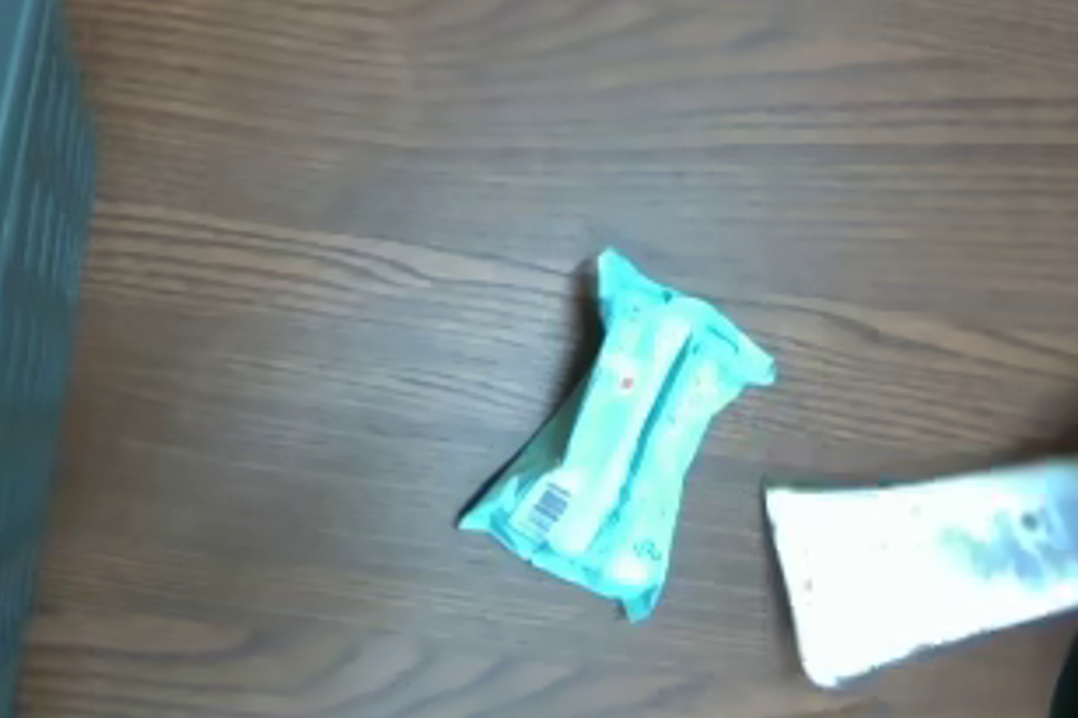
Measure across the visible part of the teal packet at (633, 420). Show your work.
Real size ≈ 12.2 cm
Edge pixels: (552, 574), (696, 301)
Apparent size = sqrt((696 - 552)^2 + (574 - 301)^2) = 309 px
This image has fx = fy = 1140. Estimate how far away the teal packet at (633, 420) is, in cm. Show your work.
Distance = focal length * real size / apparent size = 1140 * 12.2 / 309 = 45.0 cm
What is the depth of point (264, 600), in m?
0.453
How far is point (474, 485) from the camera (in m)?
0.467
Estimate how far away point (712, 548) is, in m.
0.473
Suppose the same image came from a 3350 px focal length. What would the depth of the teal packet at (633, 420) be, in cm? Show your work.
Distance = focal length * real size / apparent size = 3350 * 12.2 / 309 = 132.3 cm
